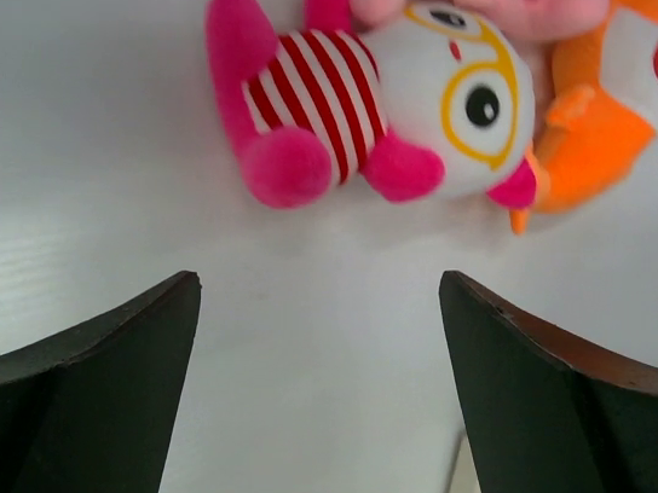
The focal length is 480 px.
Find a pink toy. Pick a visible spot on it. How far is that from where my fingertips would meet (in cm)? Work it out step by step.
Where the fingertips would meet: at (319, 282), depth ~ 14.9 cm
Pink toy: at (419, 104), depth ~ 24.0 cm
Ahead = object depth - fingertip depth = 24.0 - 14.9 = 9.1 cm
Right of the fingertips ~ 4.8 cm
Down from the fingertips ~ -7.8 cm
Total distance = sqrt(ahead**2 + right**2 + down**2) = sqrt(9.1**2 + 4.8**2 + (-7.8)**2) = 12.9 cm
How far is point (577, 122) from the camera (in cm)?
32.6
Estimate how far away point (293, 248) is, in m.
0.288
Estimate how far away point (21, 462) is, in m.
0.063
